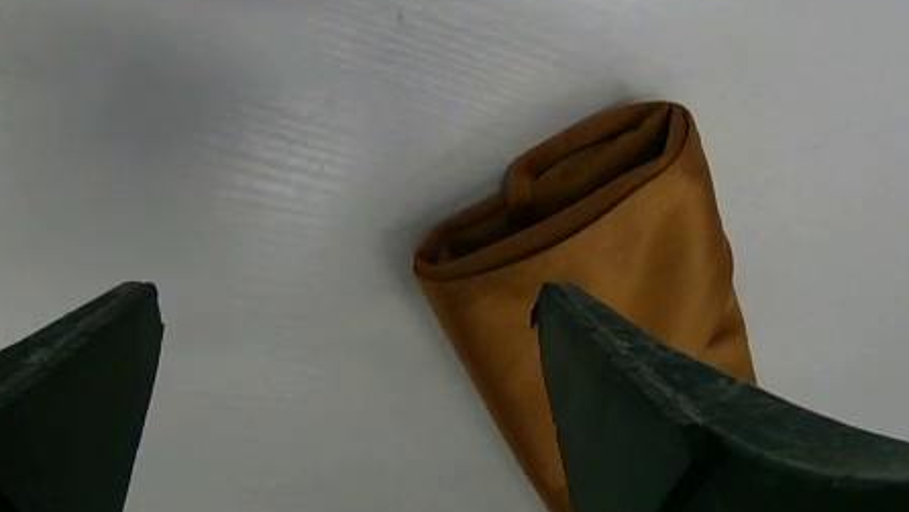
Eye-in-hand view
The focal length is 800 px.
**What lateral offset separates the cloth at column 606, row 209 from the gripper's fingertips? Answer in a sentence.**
The side offset from the fingertips to the cloth works out to 0.068 meters to the right.

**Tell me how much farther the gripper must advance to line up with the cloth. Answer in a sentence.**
Only counting the approach direction, the cloth is forward of the fingertip plane by 0.055 meters.

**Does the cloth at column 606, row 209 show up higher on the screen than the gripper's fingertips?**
Yes.

